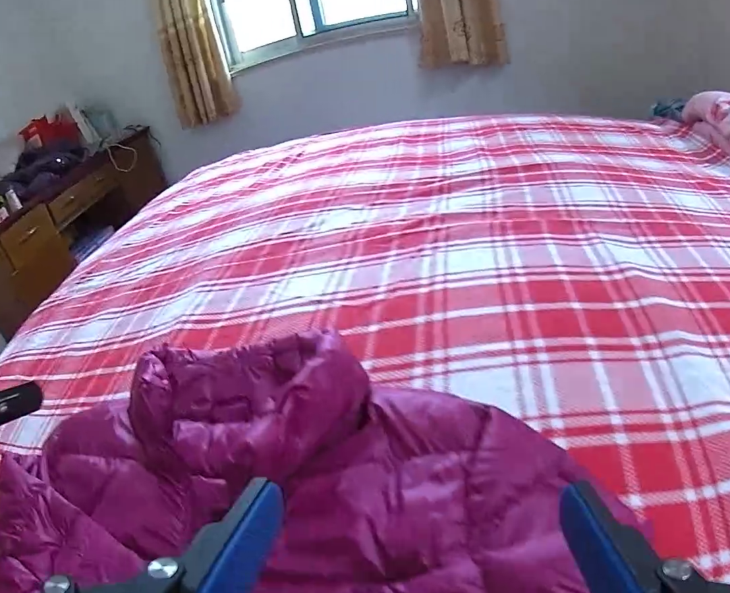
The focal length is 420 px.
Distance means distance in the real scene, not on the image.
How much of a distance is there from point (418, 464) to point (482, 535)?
5.4 centimetres

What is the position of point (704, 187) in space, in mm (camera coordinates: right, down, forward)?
(516, -206, 474)

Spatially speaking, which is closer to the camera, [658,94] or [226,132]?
[658,94]

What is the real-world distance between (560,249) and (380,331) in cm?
20.0

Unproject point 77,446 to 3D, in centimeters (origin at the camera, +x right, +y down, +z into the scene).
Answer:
(-23.6, 10.4, 25.8)

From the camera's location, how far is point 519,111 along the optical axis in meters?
1.66

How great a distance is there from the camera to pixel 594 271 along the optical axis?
13.27 inches

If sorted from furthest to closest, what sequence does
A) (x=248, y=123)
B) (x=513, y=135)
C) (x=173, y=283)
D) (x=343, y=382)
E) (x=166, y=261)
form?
1. (x=248, y=123)
2. (x=513, y=135)
3. (x=166, y=261)
4. (x=173, y=283)
5. (x=343, y=382)

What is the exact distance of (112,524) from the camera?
205mm

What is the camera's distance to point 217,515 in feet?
0.68

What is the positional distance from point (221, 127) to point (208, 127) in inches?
3.32

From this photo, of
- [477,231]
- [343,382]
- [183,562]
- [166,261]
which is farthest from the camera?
[166,261]

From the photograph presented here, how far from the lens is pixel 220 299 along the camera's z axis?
0.44 meters

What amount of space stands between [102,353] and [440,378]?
1.346 ft

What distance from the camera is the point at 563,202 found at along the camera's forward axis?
0.47m

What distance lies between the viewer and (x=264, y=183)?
811mm

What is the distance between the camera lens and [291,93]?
1874 millimetres

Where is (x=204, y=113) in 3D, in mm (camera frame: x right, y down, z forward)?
(-835, -969, 1874)

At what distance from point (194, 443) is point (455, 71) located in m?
1.87

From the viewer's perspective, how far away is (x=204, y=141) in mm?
2082

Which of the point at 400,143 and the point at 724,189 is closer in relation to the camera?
the point at 724,189

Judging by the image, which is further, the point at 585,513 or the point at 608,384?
the point at 608,384

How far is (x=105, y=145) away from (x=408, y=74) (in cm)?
157.0
